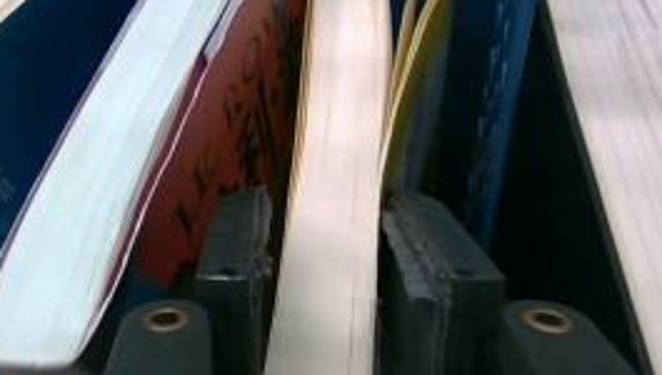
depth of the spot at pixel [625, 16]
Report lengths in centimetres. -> 14.8cm
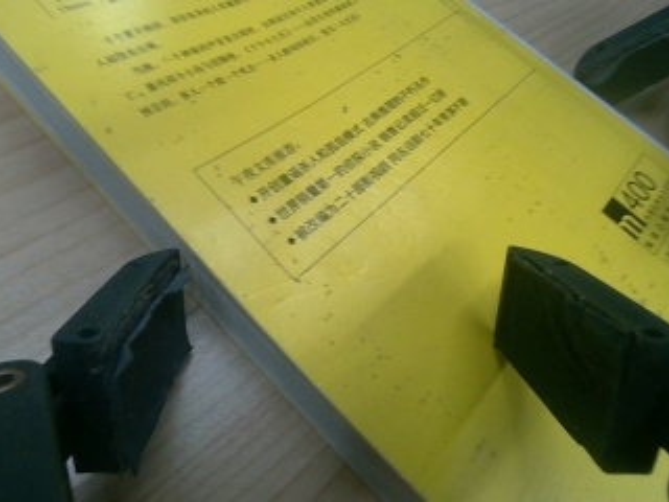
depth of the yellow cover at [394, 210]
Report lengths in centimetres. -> 10.1cm
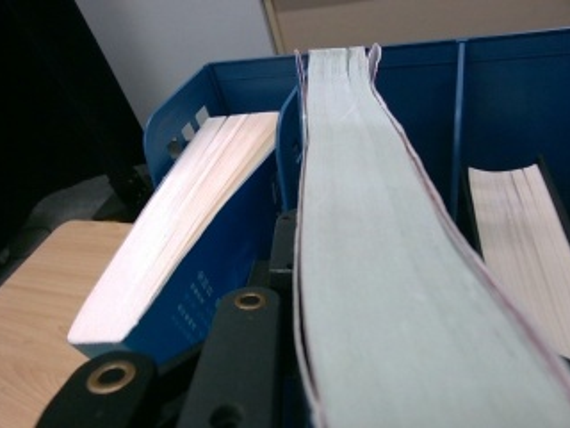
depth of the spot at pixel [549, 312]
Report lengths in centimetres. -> 14.9cm
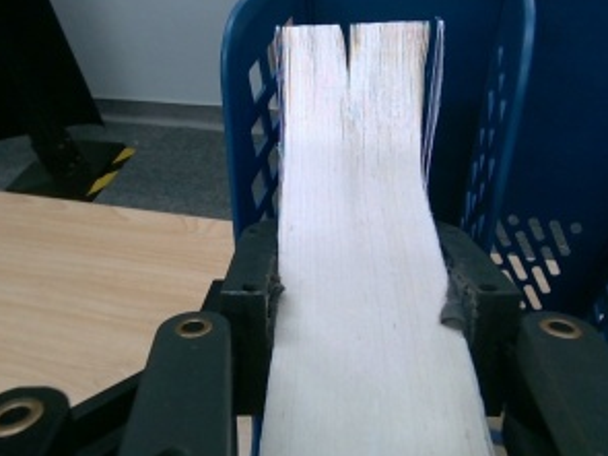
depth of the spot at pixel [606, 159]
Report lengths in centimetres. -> 20.9cm
